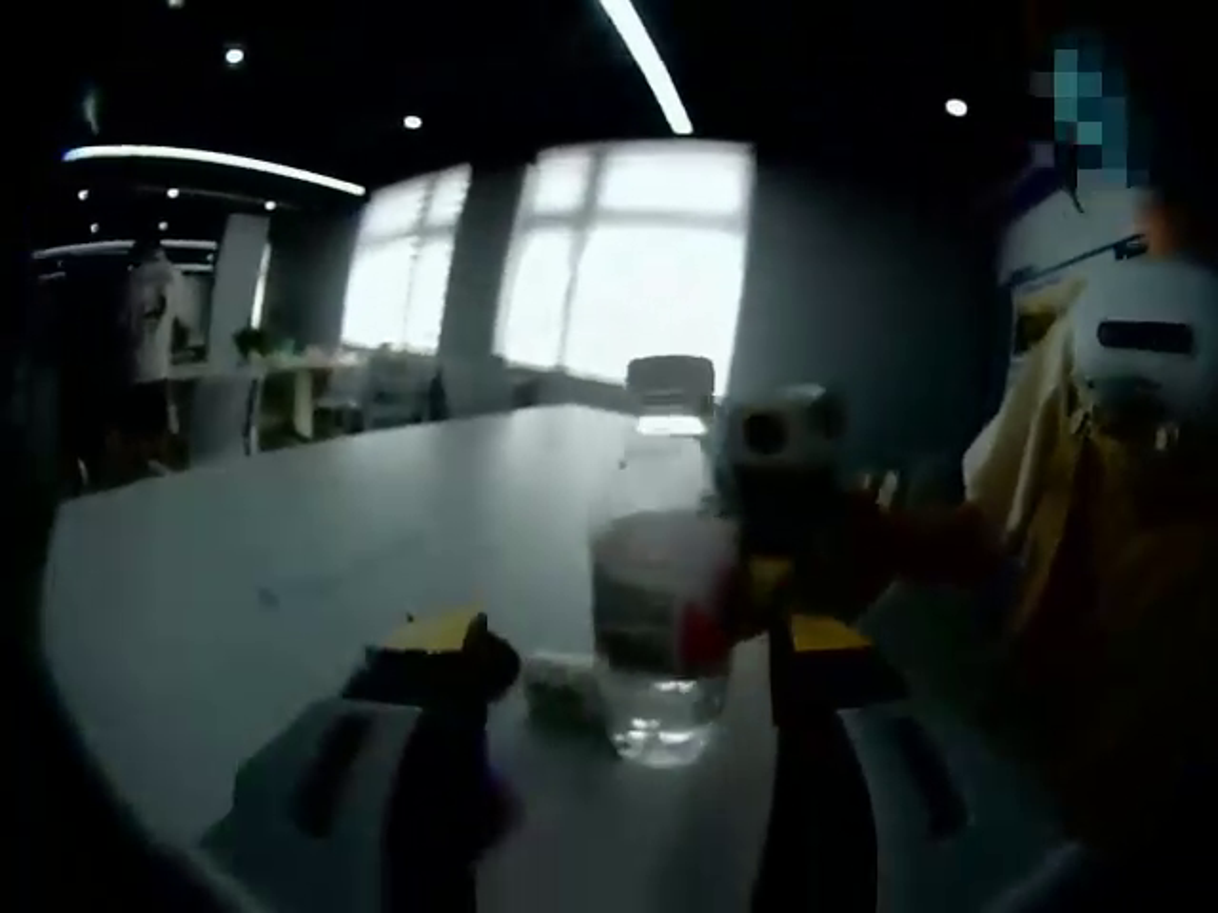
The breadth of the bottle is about 4.7 cm.
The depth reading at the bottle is 12.2 cm.
